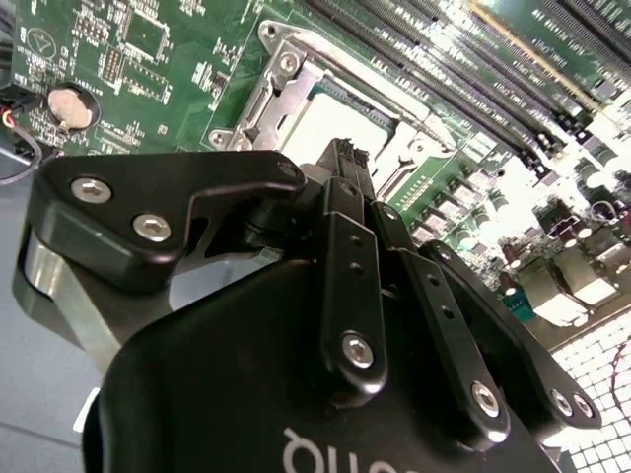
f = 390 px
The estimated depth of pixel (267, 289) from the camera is 82 millimetres.
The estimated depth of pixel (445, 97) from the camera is 172 millimetres.
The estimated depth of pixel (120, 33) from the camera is 168 millimetres.
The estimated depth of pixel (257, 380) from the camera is 63 millimetres.
